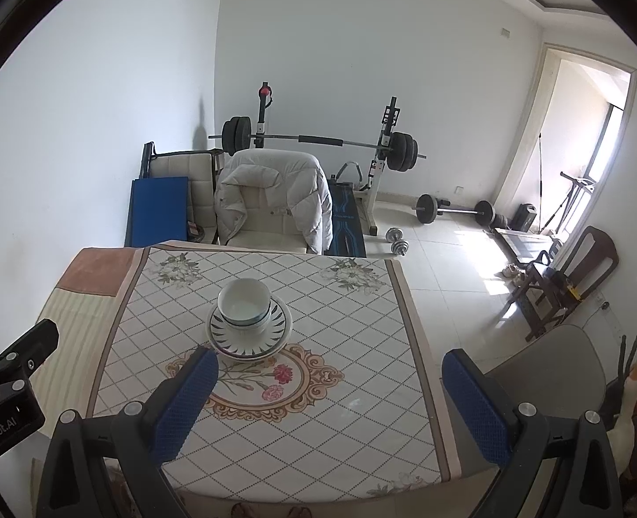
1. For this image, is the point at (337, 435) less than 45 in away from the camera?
yes
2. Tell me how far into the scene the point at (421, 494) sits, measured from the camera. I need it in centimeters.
36.5
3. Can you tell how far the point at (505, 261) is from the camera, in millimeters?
2212
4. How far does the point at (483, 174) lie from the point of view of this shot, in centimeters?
245.6
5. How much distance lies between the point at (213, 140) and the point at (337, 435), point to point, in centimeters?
242.7
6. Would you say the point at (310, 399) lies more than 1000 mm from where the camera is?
no
